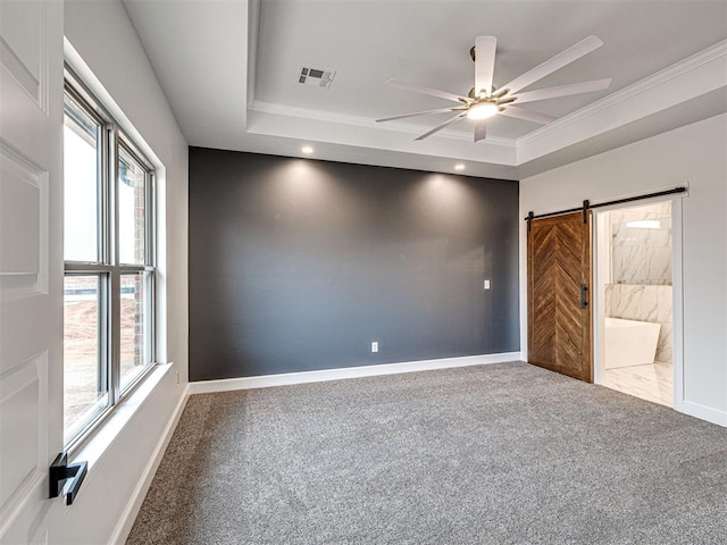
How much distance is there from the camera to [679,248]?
332 cm

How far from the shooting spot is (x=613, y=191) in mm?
3895

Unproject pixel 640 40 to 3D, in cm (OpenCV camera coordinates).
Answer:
(195, -164, 254)

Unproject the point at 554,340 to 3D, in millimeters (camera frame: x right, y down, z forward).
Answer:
(2453, 866, 4609)

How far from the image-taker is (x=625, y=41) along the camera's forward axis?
2547 mm

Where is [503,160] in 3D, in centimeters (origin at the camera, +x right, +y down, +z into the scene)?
(173, -138, 443)

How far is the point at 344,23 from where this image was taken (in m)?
2.37

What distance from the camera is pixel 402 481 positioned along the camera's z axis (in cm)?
219

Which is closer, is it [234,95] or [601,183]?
[234,95]

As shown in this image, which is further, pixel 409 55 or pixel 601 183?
pixel 601 183

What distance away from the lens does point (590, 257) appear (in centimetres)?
414

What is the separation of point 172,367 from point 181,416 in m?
0.55

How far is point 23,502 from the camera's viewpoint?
67 centimetres

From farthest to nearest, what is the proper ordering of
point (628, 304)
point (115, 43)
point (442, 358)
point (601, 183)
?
point (628, 304), point (442, 358), point (601, 183), point (115, 43)

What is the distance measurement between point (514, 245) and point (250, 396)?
3991mm

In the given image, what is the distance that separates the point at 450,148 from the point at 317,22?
225 cm

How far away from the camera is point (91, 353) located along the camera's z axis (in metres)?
1.71

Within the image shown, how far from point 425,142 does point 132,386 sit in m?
3.53

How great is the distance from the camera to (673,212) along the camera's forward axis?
339cm

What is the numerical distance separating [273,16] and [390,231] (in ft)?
8.68

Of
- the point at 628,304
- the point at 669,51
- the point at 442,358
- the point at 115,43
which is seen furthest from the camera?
the point at 628,304

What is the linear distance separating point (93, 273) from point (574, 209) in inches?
185
